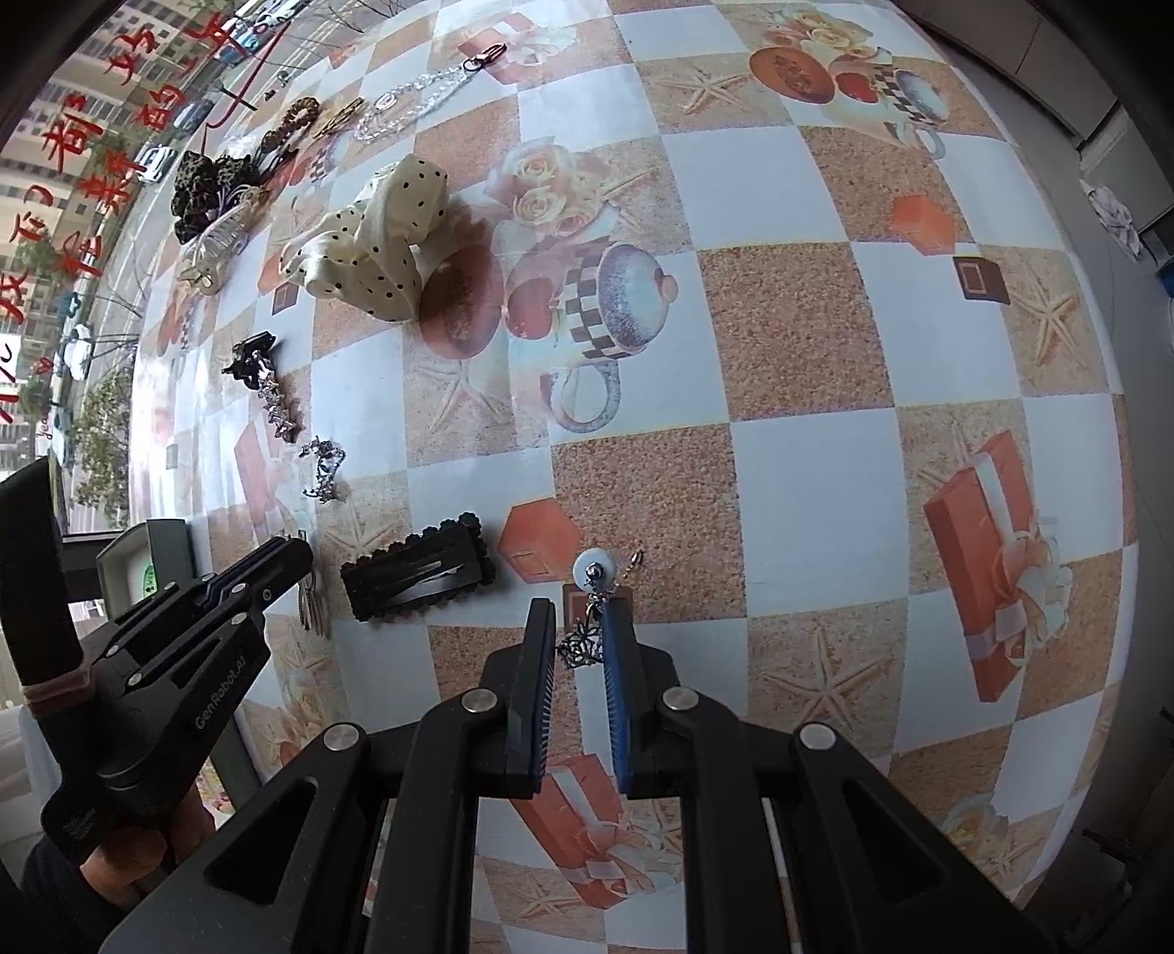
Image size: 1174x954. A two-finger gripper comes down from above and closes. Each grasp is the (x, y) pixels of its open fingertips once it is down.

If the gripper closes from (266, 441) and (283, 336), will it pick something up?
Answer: No

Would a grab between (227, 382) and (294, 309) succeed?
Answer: Yes

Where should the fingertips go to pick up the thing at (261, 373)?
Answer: [[248, 416], [304, 357]]

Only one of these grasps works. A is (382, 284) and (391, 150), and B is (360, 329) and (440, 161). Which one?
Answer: B

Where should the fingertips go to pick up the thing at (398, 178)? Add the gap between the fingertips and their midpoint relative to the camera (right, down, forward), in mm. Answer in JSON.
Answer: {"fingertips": [[313, 304], [453, 167]], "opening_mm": 90, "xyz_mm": [-88, -118, 161]}

